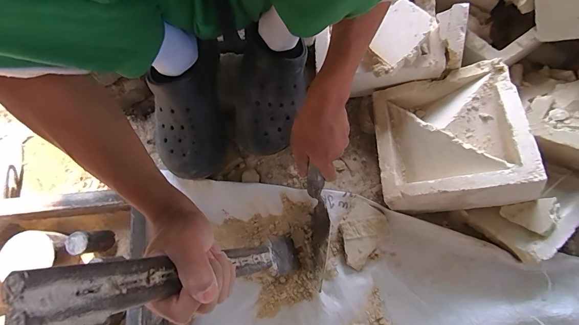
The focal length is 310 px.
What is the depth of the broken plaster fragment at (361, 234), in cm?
50.4
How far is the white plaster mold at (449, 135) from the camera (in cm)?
48.6
